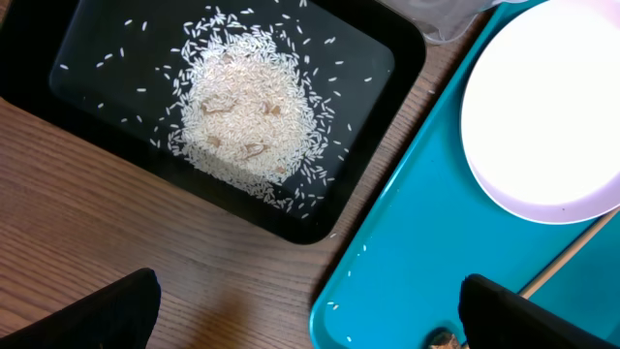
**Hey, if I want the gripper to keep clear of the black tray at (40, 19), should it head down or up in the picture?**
Down

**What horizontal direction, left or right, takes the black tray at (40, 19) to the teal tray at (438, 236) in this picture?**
Right

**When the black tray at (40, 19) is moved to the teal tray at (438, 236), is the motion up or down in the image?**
Down

